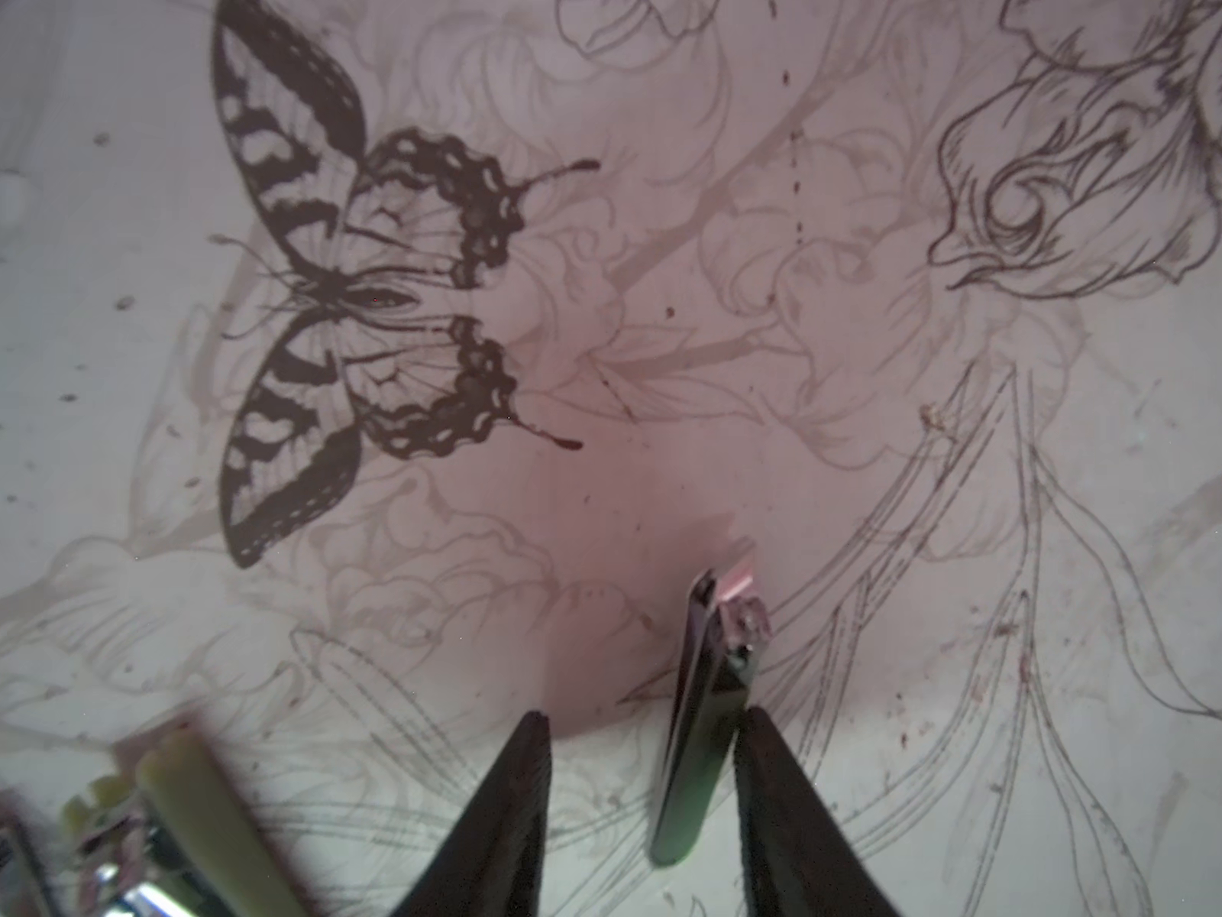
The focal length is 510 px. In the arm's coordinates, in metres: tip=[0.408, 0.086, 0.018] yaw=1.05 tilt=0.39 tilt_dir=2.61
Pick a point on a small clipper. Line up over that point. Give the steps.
Small clipper: pixel (728, 632)
Going straight down, the gripper lands at: (646, 721)
Gap right in the image ~ 0.014 m
Gap up in the image ~ 0.020 m
Image right, in the arm's axes = (cos(yaw), sin(yaw)) = (cos(1.05), sin(1.05)) = (0.498, 0.867)
Image up, in the arm's axes = (-sin(yaw), cos(yaw)) = (-0.867, 0.498)
Move = gap right * image right + gap up * image up = 0.014 * (0.498, 0.867) + 0.020 * (-0.867, 0.498) = (-0.010, 0.022) m
Goal = tip + move = (0.408, 0.086) + (-0.010, 0.022) = (0.398, 0.108) m
Distance to move = sqrt((-0.010)**2 + 0.022**2) = 0.024 m
Lined up before moving (within 0.02 m)? 0.024 >= 0.02, so no
